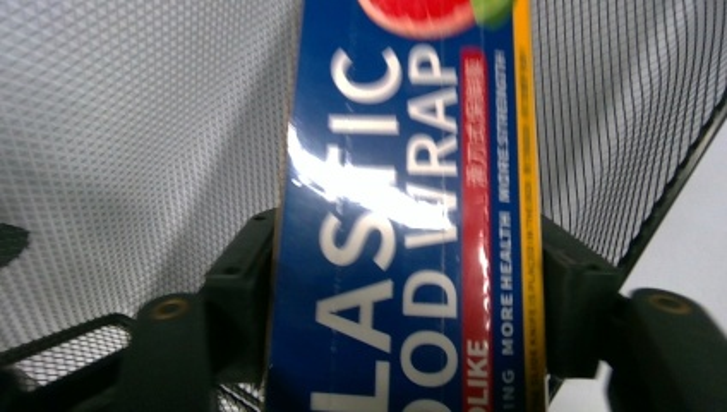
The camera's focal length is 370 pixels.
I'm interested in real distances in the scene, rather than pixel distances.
A straight line from the point at (420,203) to the point at (124,313) would be 0.205 meters long.
The distance between the lens and the point at (246,83) is 0.194 meters.
Between the point at (48,57) and the point at (621,163), the lens is nearest to the point at (621,163).
In camera coordinates, the point at (256,174) has a depth of 0.194 meters.
The point at (124,313) lies at roughly 0.206 meters from the camera.
In the real scene, the point at (256,174) and the point at (246,83) are separated by 0.048 meters, point to point.
The point at (420,203) and the point at (585,234) differ in depth, and the closer of them is the point at (420,203).
The direct distance between the point at (621,163) and the point at (585,234) works out to 0.035 meters.
